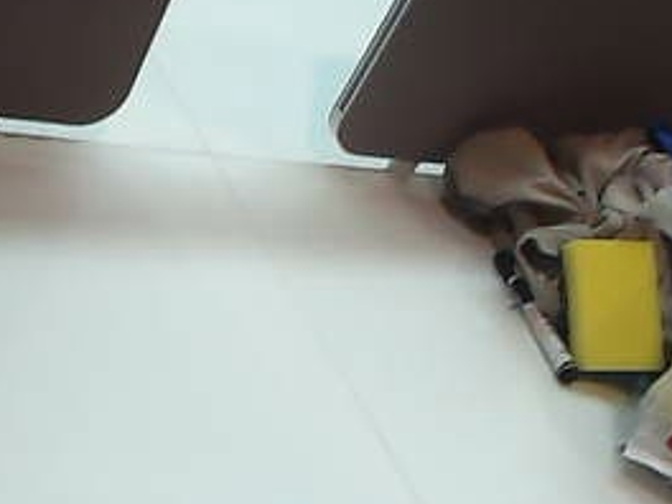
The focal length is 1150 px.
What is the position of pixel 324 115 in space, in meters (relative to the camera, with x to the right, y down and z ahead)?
(-0.011, -0.125, 1.068)

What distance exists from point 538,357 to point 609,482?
12.3cm

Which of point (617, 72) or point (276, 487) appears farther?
point (617, 72)

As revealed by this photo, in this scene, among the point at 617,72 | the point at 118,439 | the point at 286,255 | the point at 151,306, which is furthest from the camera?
the point at 617,72

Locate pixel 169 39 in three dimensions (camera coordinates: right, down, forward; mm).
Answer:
(-150, -191, 1041)

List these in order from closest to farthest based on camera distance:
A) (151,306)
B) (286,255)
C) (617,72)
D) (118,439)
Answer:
(118,439)
(151,306)
(286,255)
(617,72)

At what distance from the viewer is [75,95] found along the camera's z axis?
0.798m

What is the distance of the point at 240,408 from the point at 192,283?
0.370 ft

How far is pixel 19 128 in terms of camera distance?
82.9 centimetres

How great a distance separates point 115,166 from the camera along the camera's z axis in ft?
2.785

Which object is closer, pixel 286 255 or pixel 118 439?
pixel 118 439

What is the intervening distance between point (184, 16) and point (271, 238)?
316mm

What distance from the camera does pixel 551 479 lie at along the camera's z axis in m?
0.812

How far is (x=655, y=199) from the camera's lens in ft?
3.161

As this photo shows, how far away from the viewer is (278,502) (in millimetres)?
667

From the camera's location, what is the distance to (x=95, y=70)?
78.8 centimetres

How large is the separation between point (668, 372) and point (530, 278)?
0.466 ft

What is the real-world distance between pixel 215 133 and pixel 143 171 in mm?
109

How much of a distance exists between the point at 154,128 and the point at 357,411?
29.8cm

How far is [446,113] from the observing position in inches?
39.20

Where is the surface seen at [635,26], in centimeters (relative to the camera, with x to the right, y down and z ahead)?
(24.8, -18.7, 100.1)

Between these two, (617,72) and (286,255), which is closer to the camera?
(286,255)

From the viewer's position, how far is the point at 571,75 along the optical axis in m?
1.014
